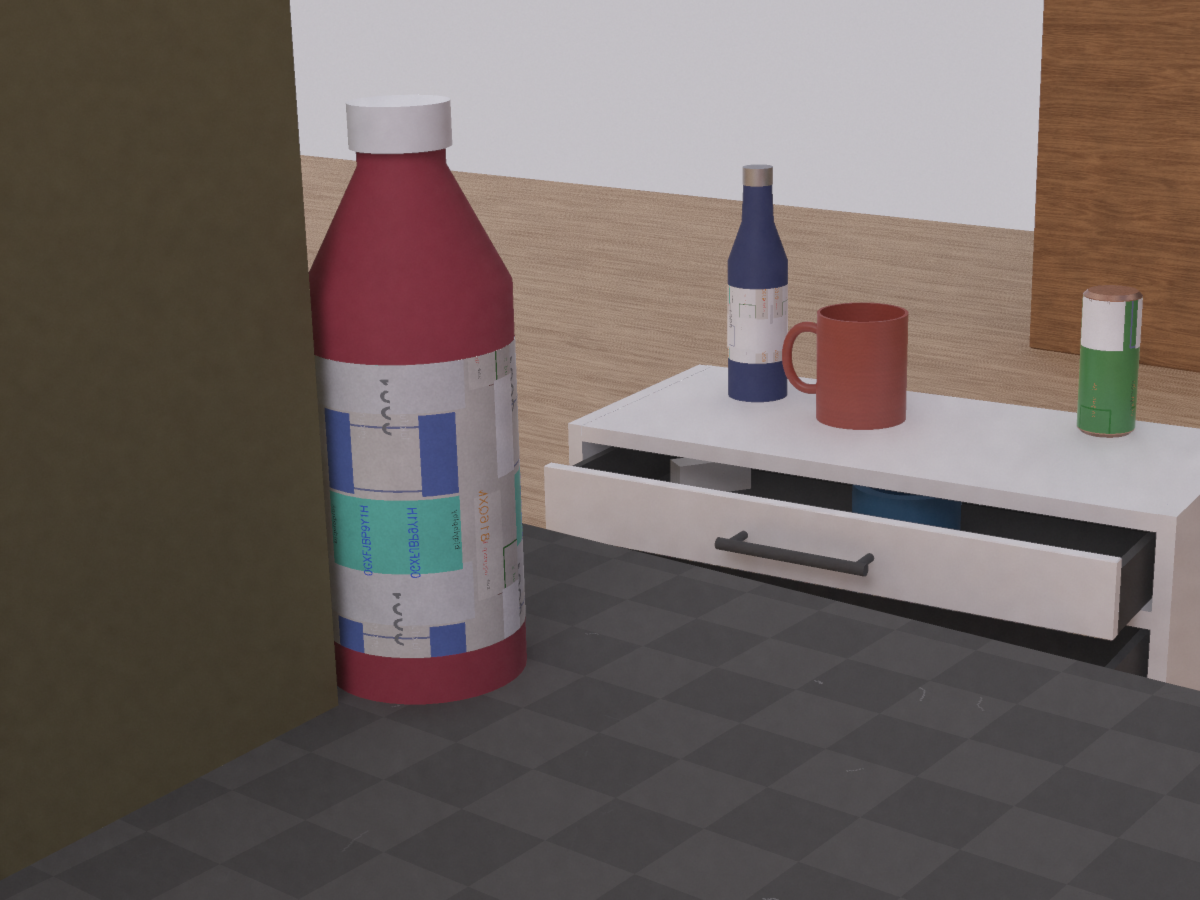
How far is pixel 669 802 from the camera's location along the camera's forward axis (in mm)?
512

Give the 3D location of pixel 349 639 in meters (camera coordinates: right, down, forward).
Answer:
(-0.075, 0.057, 0.579)

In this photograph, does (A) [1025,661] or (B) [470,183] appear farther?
(B) [470,183]

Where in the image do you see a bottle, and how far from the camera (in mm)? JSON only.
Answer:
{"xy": [417, 421], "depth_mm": 551}

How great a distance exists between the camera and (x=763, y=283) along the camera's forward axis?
1894 mm

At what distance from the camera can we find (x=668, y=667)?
0.60 m

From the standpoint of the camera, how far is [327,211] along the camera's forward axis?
5.71m

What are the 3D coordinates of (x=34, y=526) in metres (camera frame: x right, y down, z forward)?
(-0.138, 0.019, 0.473)

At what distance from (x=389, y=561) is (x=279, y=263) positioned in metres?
0.09

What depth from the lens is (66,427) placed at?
1.564 feet

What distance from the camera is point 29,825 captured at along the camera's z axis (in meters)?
0.49

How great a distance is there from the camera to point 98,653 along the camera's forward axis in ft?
1.63

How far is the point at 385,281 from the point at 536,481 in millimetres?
2616

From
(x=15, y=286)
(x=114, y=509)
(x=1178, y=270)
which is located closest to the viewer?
(x=15, y=286)

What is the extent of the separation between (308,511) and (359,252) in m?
0.07

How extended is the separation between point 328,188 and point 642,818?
576.8 cm

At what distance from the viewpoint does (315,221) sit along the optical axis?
18.229 ft

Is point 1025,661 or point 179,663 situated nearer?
point 179,663
